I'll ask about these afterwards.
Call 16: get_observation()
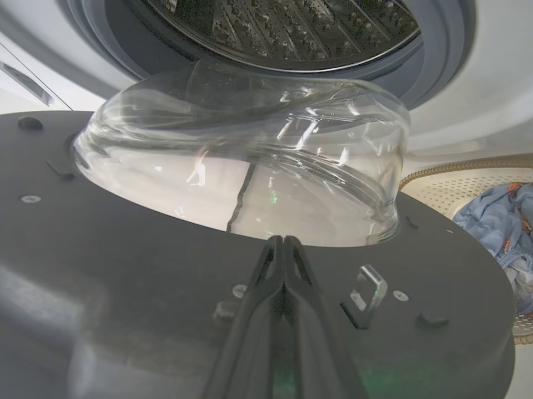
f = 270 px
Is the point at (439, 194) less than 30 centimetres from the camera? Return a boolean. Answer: False
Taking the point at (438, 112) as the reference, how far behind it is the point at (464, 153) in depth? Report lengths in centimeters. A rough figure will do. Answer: Roughly 8 centimetres
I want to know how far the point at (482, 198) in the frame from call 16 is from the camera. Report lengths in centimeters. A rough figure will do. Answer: Roughly 45 centimetres
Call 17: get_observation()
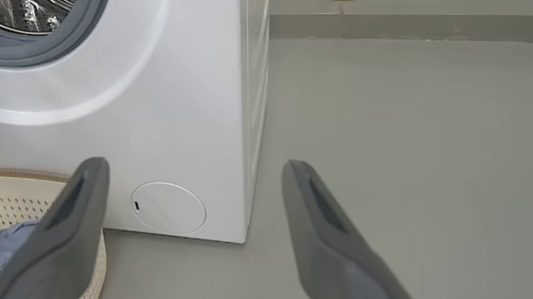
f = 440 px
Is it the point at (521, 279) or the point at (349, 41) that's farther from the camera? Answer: The point at (349, 41)
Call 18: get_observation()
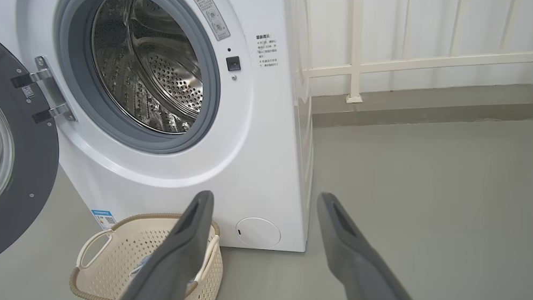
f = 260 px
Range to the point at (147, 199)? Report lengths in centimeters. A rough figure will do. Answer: Roughly 61 centimetres
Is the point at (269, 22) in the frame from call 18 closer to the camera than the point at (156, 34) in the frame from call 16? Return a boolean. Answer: False
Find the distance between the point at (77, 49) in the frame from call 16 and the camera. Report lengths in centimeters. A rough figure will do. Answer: Roughly 24 centimetres
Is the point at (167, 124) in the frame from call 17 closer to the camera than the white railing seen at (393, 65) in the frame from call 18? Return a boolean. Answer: True
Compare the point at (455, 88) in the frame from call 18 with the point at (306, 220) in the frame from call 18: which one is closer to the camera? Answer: The point at (306, 220) in the frame from call 18
